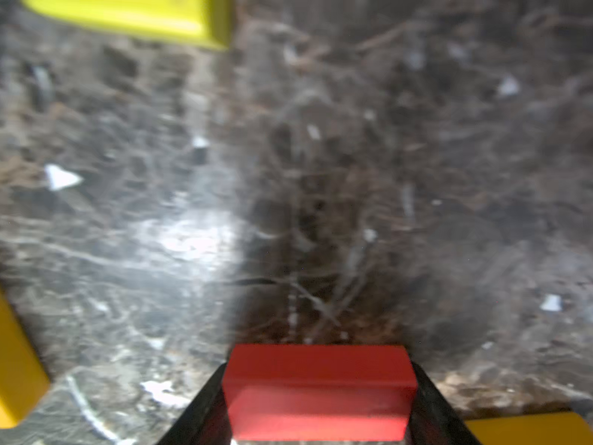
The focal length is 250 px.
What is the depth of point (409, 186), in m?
0.068
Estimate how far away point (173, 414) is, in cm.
11.0
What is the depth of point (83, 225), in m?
0.072
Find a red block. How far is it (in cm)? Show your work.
Pixel: (300, 392)
Opposite edges: (224, 392), (415, 393)
Size in pixels = √((415 − 224)² + (393 − 392)²) = 191 px
True size ≈ 6.0 cm
Distance from the camera = focal length × true size ÷ size in pixels = 250 × 6.0 ÷ 191 = 7.9 cm
